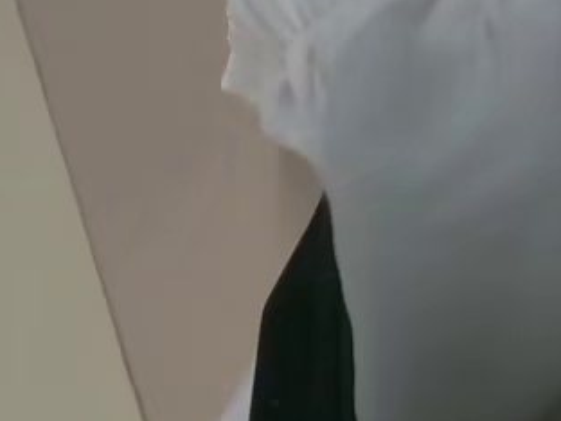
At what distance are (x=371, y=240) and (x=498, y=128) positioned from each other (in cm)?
1.6

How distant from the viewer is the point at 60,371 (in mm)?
331

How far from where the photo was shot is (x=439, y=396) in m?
0.068

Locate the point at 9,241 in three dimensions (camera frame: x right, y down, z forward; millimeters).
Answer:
(-136, 15, 368)

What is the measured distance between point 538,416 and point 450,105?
1.21 inches

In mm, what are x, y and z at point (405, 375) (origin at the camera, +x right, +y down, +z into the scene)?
(12, 16, 69)

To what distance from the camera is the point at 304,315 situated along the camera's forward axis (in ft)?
0.264

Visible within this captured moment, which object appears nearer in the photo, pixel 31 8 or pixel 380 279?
pixel 380 279

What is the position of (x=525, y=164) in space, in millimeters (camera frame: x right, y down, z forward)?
(23, -4, 65)

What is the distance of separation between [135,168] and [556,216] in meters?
0.284

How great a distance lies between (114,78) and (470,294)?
0.322m

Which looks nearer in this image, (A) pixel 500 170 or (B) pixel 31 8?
(A) pixel 500 170

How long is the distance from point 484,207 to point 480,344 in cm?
1.3

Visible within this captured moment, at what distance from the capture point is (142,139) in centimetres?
33.7

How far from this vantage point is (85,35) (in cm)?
38.4

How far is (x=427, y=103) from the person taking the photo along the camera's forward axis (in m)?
0.067

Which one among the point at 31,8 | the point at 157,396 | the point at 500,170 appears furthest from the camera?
the point at 31,8

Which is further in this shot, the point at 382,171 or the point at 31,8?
the point at 31,8

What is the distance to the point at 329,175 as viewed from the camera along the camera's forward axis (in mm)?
70

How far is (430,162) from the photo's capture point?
66mm

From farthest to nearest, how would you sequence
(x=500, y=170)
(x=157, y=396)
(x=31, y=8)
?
1. (x=31, y=8)
2. (x=157, y=396)
3. (x=500, y=170)

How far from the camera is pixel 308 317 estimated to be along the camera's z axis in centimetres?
8.0
